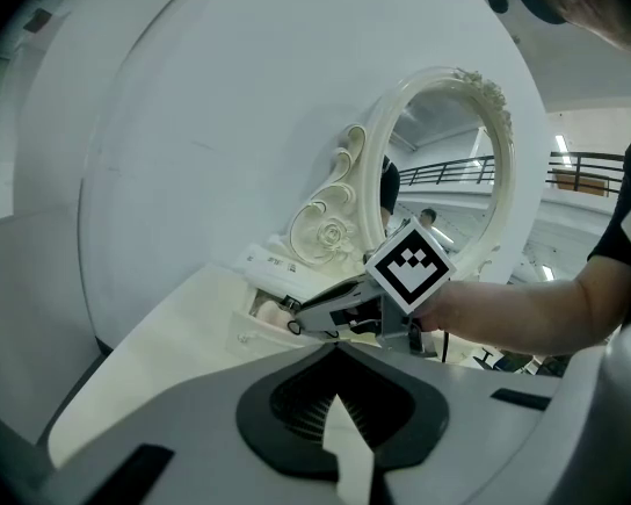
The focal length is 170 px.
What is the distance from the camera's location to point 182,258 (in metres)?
0.40

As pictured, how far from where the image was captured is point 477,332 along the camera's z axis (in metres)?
0.15

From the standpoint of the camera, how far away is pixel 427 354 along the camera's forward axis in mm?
170

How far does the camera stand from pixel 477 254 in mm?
442

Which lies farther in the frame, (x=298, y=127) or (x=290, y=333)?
(x=298, y=127)

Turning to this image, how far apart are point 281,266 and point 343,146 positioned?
0.936 ft

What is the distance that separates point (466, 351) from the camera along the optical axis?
39.3 cm

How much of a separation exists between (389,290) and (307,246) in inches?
10.01

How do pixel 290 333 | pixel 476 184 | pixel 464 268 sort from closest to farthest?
pixel 290 333, pixel 464 268, pixel 476 184

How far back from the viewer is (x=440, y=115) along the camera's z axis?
317.6 cm

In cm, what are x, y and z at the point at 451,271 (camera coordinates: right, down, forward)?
(12.6, 1.6, 13.5)

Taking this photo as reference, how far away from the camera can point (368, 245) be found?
1.289 ft

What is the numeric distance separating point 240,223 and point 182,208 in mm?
153

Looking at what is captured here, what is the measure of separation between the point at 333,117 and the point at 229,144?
239mm

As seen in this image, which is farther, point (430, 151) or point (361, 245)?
point (430, 151)

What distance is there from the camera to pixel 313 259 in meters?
0.40

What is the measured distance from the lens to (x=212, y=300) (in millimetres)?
303

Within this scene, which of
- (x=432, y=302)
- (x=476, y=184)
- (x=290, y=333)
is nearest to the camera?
(x=432, y=302)

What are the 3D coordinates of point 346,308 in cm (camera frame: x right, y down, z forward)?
(3.4, 6.2, 18.6)

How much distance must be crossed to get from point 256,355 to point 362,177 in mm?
373

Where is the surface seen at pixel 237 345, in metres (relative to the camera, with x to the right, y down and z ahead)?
(-0.109, 0.126, 0.214)

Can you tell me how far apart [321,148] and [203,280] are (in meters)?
0.39

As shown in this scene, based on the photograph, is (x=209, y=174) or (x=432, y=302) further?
(x=209, y=174)
